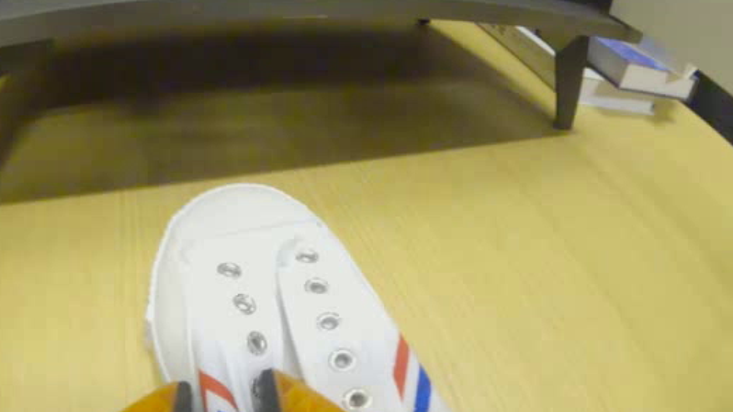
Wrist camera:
true distance the white shoe near (262,305) to the surface at (452,349) - 8.2 cm
the surface at (137,49) camera distance - 32.2 cm
the white shoe near (262,305) z distance from camera - 15.7 cm
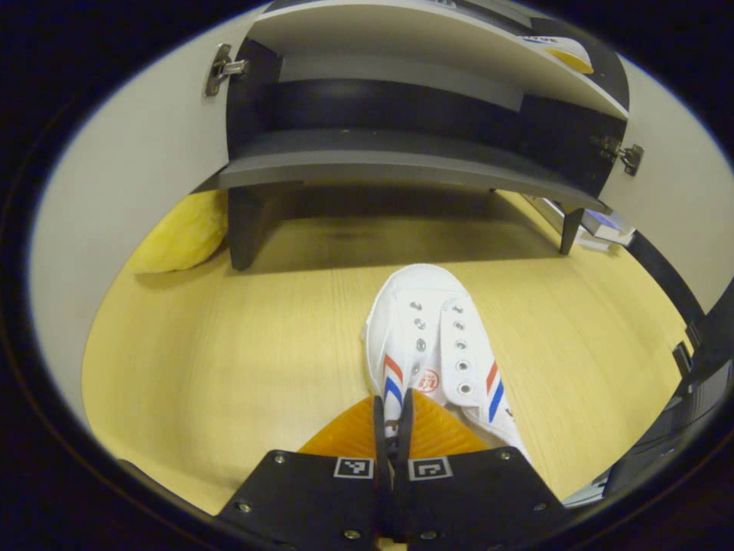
true distance the shoe cabinet near (393,157) to the wooden floor near (225,352) - 21.0 cm
the white shoe near (431,336) camera distance - 14.5 cm
the wooden floor near (225,352) z distance from camera - 15.7 cm
